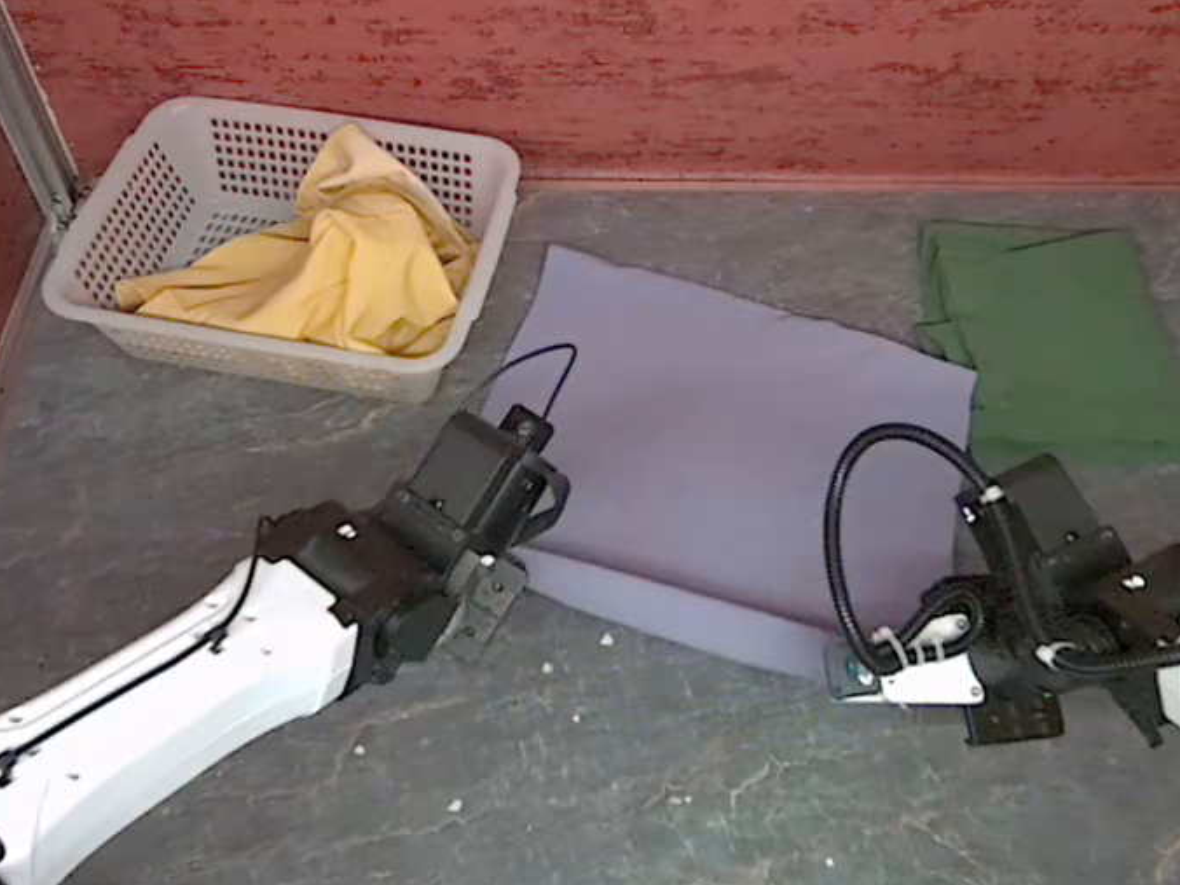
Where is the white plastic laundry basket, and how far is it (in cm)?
(343, 252), 98.6 cm
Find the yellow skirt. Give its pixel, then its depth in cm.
(372, 260), 98.9 cm
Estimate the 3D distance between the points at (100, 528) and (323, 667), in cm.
51.8
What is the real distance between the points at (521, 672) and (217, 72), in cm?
62.7
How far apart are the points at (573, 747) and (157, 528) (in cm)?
37.3
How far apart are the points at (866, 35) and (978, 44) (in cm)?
10.6
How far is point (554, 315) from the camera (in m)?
1.146
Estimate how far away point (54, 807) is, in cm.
45.3
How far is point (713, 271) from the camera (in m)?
1.186
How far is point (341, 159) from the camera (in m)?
1.144
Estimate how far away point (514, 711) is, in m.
0.910
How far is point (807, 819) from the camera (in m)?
0.864
